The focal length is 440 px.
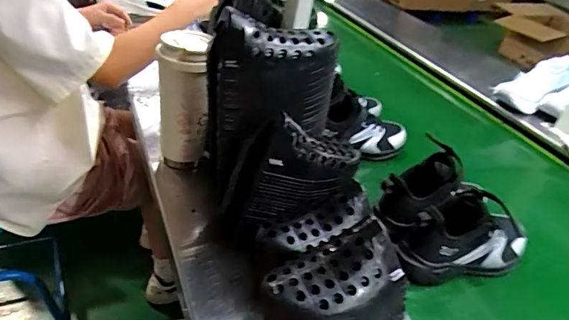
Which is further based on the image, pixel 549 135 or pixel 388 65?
pixel 388 65

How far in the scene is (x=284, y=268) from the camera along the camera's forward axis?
40.2 centimetres

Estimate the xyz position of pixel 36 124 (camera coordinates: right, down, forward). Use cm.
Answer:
(-43.4, -6.3, 73.5)

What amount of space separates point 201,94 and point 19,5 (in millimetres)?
305

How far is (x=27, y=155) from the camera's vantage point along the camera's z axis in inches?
29.92

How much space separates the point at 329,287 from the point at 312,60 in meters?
0.246

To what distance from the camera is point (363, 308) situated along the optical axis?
1.291 ft

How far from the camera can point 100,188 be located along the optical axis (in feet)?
2.908

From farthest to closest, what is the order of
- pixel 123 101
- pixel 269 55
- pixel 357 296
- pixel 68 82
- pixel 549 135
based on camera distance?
pixel 123 101
pixel 549 135
pixel 68 82
pixel 269 55
pixel 357 296

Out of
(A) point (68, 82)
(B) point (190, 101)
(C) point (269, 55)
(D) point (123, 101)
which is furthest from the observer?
(D) point (123, 101)

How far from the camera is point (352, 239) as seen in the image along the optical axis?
410 mm

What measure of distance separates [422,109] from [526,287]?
517mm

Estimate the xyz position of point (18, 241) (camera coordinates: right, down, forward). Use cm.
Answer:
(-78.7, 24.2, 121.6)

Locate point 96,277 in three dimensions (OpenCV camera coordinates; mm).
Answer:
(-569, 355, 1260)

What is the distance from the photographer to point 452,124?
1.017m

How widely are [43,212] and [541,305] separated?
0.833 meters

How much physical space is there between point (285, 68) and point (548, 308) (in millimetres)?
449

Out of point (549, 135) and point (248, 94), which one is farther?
point (549, 135)

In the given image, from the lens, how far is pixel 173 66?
0.544m

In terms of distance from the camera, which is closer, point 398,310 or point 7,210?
point 398,310

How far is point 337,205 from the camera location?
1.564 feet

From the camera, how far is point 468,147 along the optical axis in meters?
1.005

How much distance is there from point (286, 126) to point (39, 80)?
44.9 centimetres
